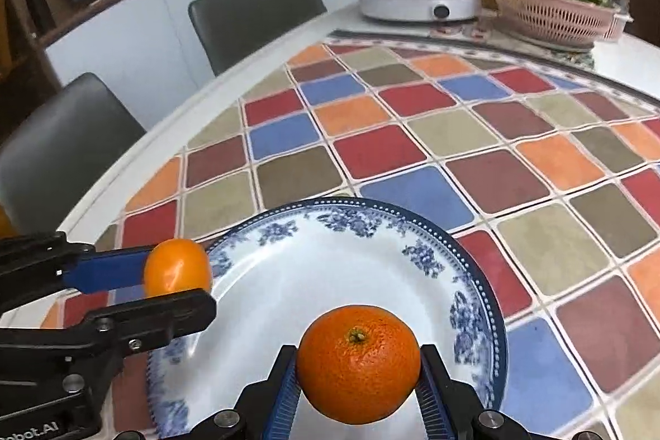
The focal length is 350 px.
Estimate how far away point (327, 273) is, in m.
0.223
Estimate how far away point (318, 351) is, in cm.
10.1
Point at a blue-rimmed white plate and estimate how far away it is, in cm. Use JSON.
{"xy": [298, 261], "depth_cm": 23.1}
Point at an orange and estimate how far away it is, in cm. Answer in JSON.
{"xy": [357, 354], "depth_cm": 9.8}
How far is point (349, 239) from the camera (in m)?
0.233
